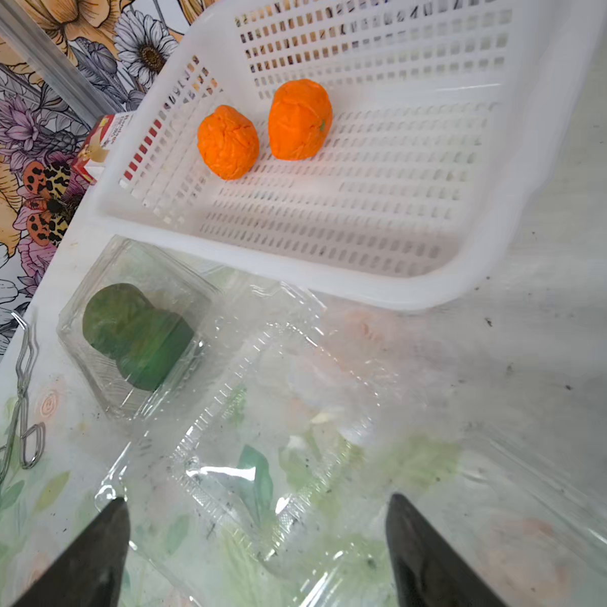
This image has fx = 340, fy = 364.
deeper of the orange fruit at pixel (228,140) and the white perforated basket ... The orange fruit.
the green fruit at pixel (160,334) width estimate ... 5.3 cm.
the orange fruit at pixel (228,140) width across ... 6.3 cm.
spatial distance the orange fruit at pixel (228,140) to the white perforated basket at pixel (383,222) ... 18.3 cm.
